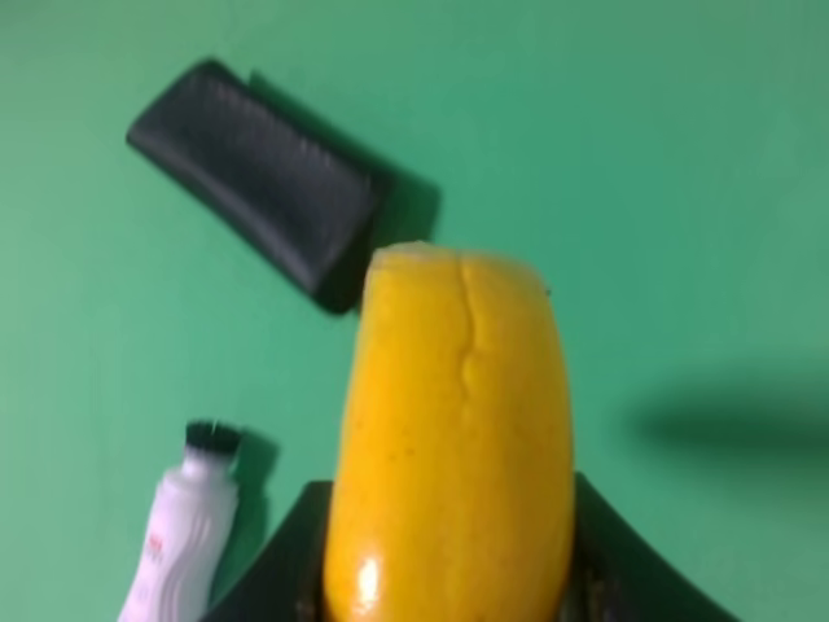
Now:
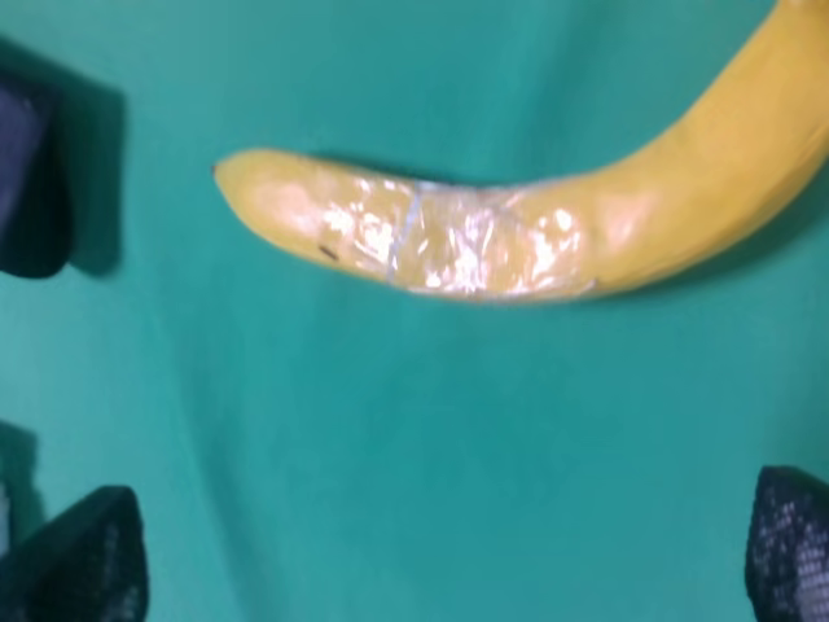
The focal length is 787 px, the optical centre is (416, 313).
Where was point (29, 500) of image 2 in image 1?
[246, 514]
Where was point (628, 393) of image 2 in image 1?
out of view
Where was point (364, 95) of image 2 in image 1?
[646, 222]
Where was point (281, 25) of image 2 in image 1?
[581, 158]
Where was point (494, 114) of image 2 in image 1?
[767, 256]
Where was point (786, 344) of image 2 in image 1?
out of view
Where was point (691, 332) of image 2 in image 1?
out of view
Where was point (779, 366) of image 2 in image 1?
out of view
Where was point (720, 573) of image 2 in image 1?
out of view
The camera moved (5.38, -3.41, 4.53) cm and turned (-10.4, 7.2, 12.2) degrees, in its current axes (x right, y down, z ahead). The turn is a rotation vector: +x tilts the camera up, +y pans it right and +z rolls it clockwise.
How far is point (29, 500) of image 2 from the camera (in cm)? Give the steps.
Match in image 1: (246, 514)
Lens distortion: small
Corrected for the turn = (246, 514) rotated by (10.4, -7.2, -12.2) degrees = (179, 413)
Parallax in x = 179 - 29 = 150 px
Pixels from centre = 179 - 416 = -237 px
Depth = (focal length * move right - pixels from centre * move ahead) / parallax = (787 * 5.38 - (-237) * 4.53) / 150 = (4234.06 - (-1073.61)) / 150 = 5307.67 / 150 = 35.4 cm
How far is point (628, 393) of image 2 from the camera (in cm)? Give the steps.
Match in image 1: out of view, so can't triangulate
Estimated depth ≈ 23.6 cm
